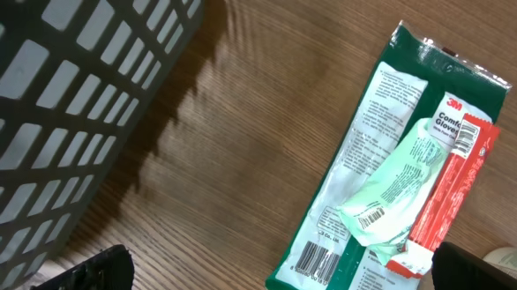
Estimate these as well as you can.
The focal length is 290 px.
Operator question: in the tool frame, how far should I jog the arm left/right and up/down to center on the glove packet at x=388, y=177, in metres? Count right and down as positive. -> (0.094, 0.055)
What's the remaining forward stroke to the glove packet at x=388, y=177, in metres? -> 0.153
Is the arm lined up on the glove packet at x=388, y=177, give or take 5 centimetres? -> no
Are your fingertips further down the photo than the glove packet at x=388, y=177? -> yes
